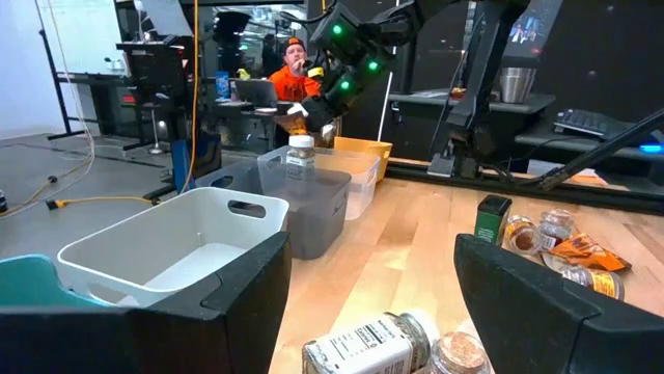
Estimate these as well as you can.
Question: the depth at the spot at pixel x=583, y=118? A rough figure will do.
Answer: Its depth is about 102 centimetres.

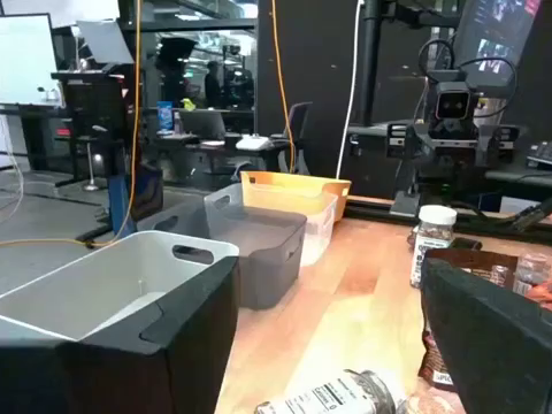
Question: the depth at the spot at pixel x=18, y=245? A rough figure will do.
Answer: Its depth is about 264 centimetres.

